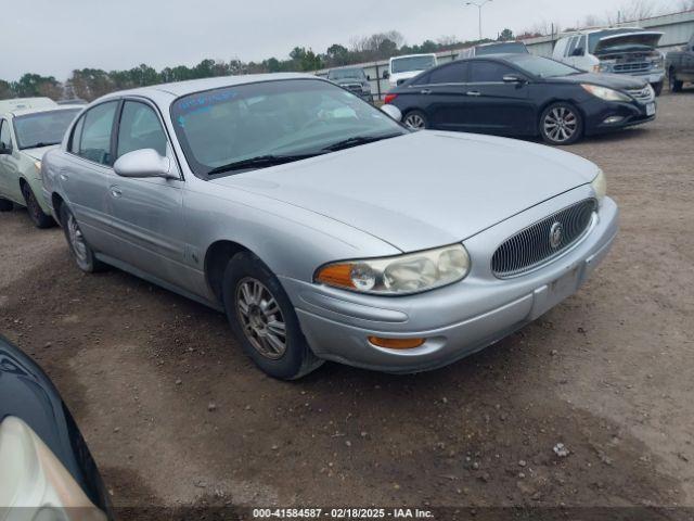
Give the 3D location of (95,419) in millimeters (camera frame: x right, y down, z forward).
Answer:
(-1342, 849, 3221)

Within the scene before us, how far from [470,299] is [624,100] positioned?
774cm

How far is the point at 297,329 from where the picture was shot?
2.94 meters

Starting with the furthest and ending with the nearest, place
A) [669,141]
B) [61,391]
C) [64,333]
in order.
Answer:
1. [669,141]
2. [64,333]
3. [61,391]

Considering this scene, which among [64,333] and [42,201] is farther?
[42,201]

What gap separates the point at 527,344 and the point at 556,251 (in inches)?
26.1

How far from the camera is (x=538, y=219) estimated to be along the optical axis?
2.85 m

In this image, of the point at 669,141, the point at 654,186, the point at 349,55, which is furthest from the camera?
the point at 349,55

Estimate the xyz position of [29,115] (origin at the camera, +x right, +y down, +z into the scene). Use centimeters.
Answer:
(-433, -198, 823)

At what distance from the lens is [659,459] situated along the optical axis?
247 cm

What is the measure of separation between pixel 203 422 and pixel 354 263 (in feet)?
4.01

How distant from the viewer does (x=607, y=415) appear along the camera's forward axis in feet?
9.07

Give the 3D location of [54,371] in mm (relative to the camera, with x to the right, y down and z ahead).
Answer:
(-1832, 697, 3777)

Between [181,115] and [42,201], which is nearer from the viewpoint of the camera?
[181,115]

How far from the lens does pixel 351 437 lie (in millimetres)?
2812

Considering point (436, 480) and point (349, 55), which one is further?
point (349, 55)

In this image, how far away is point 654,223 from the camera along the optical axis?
514 centimetres

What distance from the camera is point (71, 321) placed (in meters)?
4.52

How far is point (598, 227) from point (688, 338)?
0.78m

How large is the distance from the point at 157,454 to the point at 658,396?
2.40m

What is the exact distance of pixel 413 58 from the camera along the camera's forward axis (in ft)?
63.2

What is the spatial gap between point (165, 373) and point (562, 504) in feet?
7.57

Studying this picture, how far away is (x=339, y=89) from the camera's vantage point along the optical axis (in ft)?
14.8
